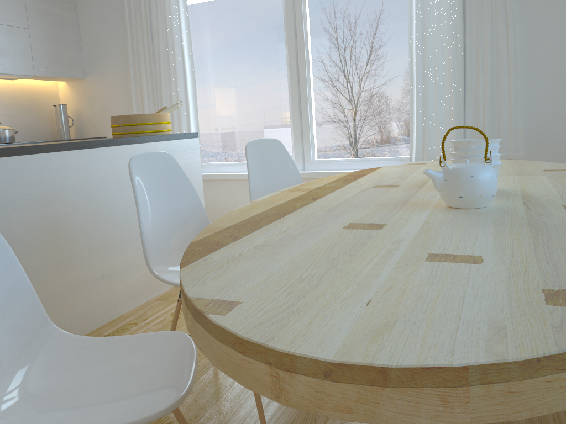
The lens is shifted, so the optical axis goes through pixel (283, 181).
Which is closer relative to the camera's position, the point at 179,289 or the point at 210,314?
the point at 210,314

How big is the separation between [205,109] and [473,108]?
2.37 m

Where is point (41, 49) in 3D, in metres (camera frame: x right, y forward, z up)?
(-2.24, 4.54, 1.22)

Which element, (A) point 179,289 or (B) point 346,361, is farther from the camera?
(A) point 179,289

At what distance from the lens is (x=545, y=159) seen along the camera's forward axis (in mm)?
3425

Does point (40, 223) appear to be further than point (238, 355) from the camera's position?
Yes

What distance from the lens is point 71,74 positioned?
4.86 meters

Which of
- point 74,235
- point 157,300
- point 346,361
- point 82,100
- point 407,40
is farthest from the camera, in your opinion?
point 82,100

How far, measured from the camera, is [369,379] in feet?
1.65

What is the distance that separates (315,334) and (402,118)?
348 centimetres

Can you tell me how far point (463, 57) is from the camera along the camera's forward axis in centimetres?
346

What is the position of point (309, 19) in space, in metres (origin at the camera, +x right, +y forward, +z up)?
(0.22, 4.07, 1.35)

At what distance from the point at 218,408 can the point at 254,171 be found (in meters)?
1.11

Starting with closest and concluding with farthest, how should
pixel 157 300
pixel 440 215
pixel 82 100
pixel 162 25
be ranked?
pixel 440 215 → pixel 157 300 → pixel 162 25 → pixel 82 100

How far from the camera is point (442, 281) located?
0.73 m

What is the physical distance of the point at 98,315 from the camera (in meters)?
2.49

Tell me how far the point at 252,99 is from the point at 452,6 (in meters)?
1.81

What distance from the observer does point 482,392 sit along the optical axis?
1.62ft

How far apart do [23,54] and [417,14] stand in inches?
134

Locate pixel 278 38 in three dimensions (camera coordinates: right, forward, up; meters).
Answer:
(-0.04, 4.20, 1.22)

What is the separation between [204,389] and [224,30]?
334cm

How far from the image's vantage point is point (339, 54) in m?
4.01

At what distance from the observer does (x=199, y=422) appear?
5.37 ft
